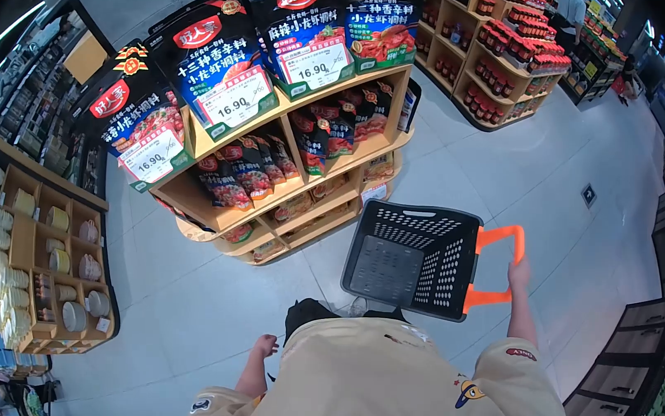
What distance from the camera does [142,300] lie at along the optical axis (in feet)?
4.752

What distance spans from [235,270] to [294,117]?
109.1cm

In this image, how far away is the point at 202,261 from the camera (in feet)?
4.927

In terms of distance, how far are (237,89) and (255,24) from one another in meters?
0.140

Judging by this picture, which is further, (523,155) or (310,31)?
(523,155)

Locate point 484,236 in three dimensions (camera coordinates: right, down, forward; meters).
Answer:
(0.527, 0.086, 0.760)

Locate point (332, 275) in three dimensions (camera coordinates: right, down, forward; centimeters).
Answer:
(0.0, 38.7, 141.8)

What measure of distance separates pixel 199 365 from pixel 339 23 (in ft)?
6.412

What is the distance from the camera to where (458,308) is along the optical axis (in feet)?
2.442

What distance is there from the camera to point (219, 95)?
437 mm

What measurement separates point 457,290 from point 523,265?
1.112ft

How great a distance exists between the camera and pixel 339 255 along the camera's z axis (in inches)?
57.54

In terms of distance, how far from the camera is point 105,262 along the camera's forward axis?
1.565 m

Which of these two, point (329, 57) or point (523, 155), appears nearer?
point (329, 57)

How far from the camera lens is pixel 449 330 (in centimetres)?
130.9

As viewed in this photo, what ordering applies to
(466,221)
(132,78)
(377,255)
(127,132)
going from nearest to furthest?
1. (132,78)
2. (127,132)
3. (466,221)
4. (377,255)

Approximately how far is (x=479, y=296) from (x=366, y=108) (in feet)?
2.239

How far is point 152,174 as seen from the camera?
45.8 centimetres

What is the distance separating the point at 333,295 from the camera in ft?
4.570

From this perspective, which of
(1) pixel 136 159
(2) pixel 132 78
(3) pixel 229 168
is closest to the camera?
(2) pixel 132 78

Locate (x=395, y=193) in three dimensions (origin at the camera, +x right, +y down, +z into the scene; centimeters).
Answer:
(41.4, -9.6, 162.7)

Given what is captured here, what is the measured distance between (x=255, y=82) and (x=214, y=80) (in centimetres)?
8.5

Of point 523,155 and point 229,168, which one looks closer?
point 229,168
